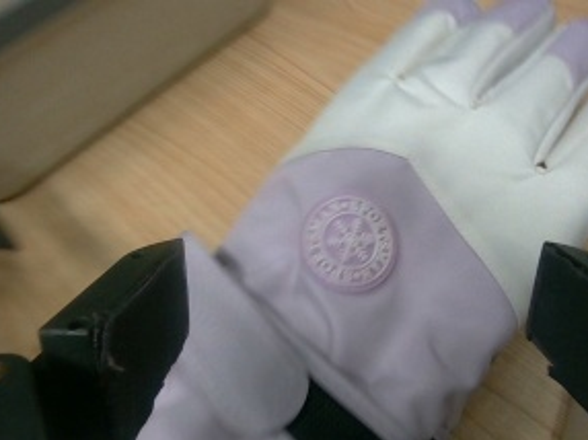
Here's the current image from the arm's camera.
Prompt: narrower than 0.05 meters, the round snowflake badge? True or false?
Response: true

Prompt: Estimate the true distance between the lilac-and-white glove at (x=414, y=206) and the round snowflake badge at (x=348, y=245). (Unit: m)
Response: 0.024 meters

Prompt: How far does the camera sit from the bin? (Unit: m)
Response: 0.254 meters

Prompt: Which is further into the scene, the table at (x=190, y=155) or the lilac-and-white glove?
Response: the table

